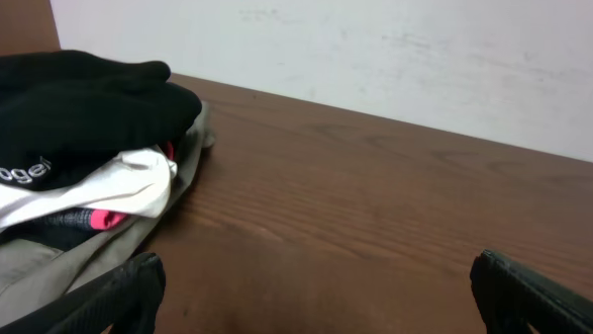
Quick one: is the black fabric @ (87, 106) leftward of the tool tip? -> Yes
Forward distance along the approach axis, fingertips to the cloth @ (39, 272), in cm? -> 7.7
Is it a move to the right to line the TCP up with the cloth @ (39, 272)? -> No
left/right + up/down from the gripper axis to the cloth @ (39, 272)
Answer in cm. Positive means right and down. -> (-17.3, 8.4)
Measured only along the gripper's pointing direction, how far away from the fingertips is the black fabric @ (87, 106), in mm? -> 139
